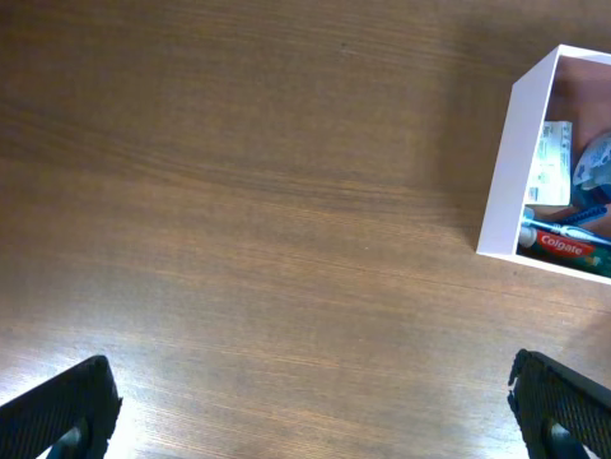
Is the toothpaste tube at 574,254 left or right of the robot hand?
Right, that's it.
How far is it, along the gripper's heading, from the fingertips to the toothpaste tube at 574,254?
About 309 millimeters.
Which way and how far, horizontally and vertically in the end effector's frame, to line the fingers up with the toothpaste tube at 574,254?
Move the gripper 268 millimeters to the right and 141 millimeters down.
